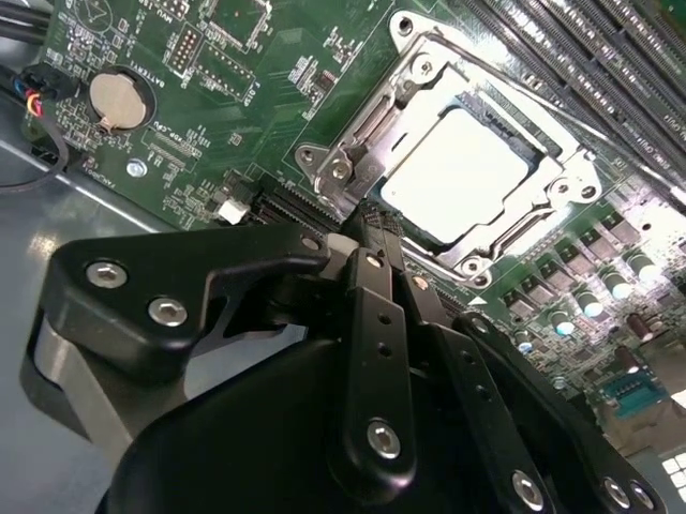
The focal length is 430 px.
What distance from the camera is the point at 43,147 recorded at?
0.525 ft

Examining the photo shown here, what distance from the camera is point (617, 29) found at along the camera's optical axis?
0.428ft

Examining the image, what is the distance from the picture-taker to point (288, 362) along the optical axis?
78 mm

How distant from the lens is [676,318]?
19.5 centimetres

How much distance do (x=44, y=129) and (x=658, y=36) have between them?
0.216 m

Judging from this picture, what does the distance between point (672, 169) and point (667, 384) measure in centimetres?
9.8

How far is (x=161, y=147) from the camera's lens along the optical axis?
16.4 cm

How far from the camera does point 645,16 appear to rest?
0.128 meters

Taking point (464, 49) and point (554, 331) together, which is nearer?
point (464, 49)

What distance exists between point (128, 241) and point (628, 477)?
0.107m

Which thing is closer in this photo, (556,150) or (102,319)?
(102,319)

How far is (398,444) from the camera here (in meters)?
0.063

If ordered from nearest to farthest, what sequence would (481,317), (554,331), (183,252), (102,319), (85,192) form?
(102,319), (183,252), (481,317), (85,192), (554,331)

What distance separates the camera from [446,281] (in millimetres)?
192

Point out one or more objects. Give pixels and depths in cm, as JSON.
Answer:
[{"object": "cpu cover", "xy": [353, 133], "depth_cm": 15.1}]

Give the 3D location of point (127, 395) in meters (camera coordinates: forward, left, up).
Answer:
(0.066, 0.033, -0.022)

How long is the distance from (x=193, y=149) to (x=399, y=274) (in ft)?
0.313

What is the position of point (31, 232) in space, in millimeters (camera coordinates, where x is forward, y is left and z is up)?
(151, 111, 8)
